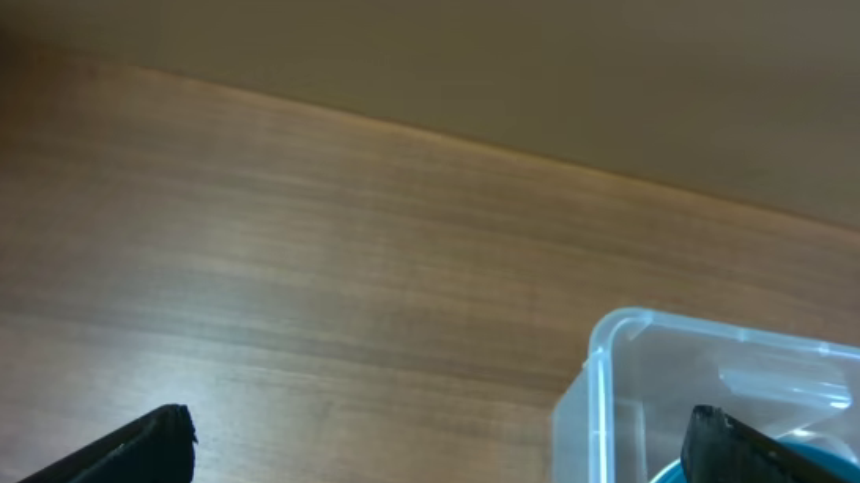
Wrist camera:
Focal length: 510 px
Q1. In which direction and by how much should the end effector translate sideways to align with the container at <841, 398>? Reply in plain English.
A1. 255 millimeters to the right or so.

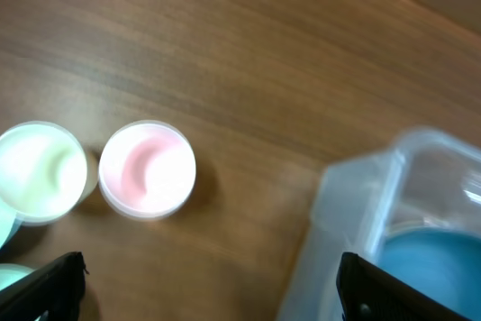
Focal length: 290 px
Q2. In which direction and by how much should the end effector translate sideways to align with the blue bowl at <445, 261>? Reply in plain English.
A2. 242 millimeters to the right or so.

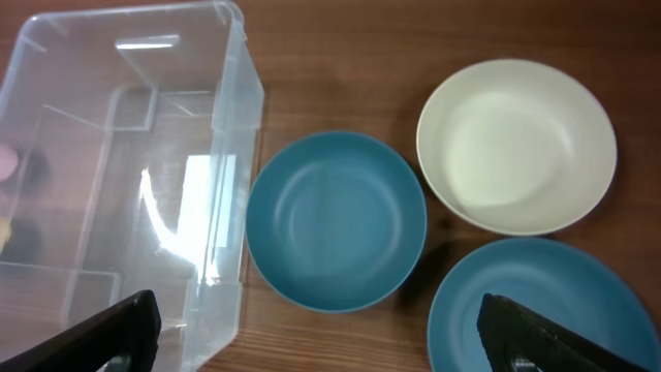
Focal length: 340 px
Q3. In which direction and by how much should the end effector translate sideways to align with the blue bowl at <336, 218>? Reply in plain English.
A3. 9 millimeters to the right or so.

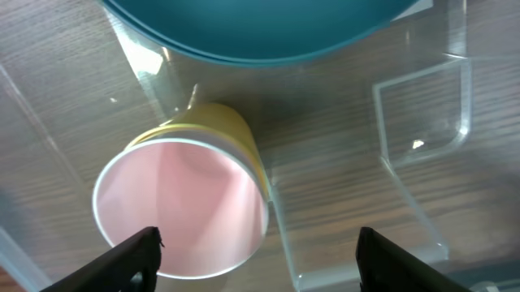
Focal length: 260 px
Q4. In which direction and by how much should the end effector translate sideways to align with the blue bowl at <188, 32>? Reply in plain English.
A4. 42 millimeters to the left or so.

